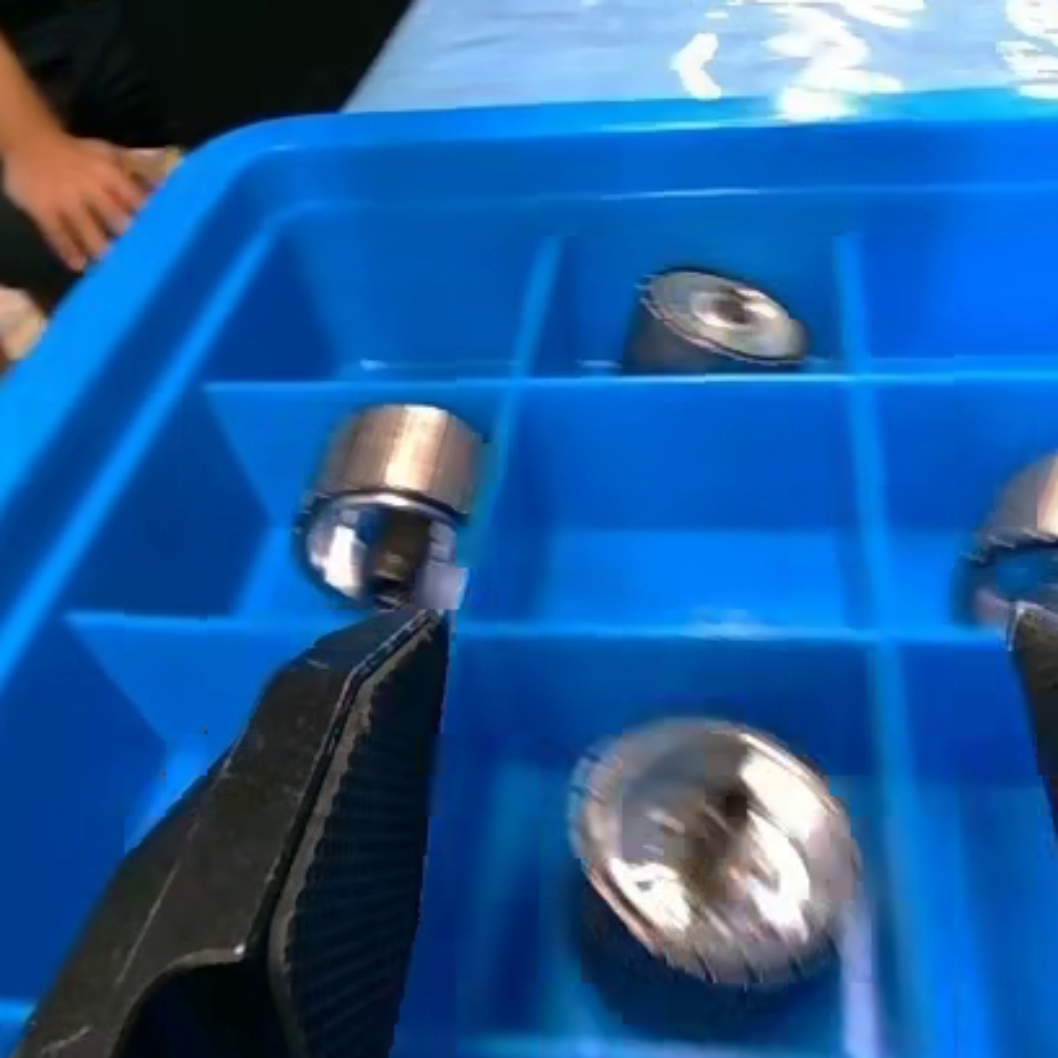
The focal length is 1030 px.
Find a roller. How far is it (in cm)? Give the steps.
Pixel: (717, 844)
Edges: (611, 742), (821, 952)
Size in pixels = √((821 − 611)² + (952 − 742)²) = 297 px
Actual size ≈ 3.4 cm
Depth = focal length × actual size ÷ size in pixels = 1030 × 3.4 ÷ 297 = 11.8 cm
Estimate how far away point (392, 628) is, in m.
0.092
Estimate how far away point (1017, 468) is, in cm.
16.0
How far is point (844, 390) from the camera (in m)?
0.156
